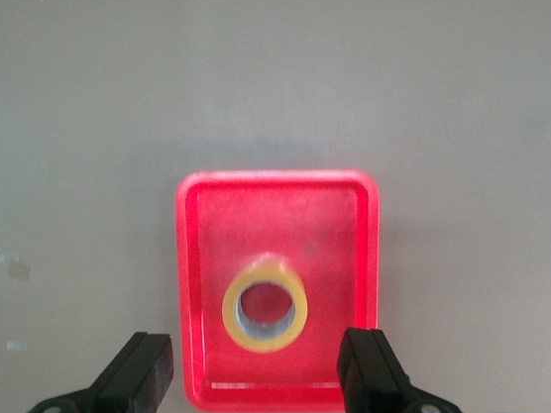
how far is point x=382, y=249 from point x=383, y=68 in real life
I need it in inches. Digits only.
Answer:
9.6
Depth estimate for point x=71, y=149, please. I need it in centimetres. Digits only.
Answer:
53.5
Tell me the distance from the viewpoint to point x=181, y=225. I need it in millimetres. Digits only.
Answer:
508
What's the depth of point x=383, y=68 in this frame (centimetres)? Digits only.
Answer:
51.1
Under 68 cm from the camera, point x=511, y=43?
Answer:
Yes.
